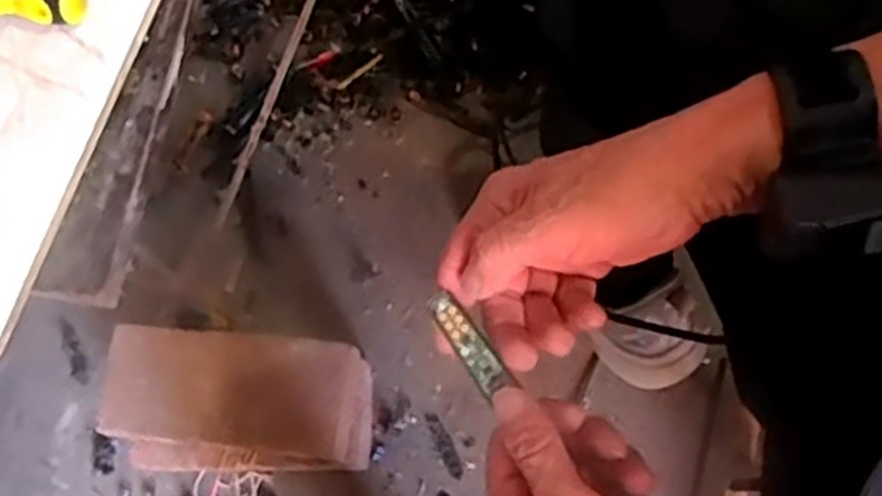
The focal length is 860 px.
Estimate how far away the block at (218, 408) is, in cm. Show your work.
Opposite edges: (99, 396), (372, 415)
Actual size ≈ 25.4 cm
Size in the image = √((372 − 99)² + (415 − 396)²) = 274 px
Distance from the camera = focal length × actual size ÷ size in the image = 860 × 25.4 ÷ 274 = 79.7 cm
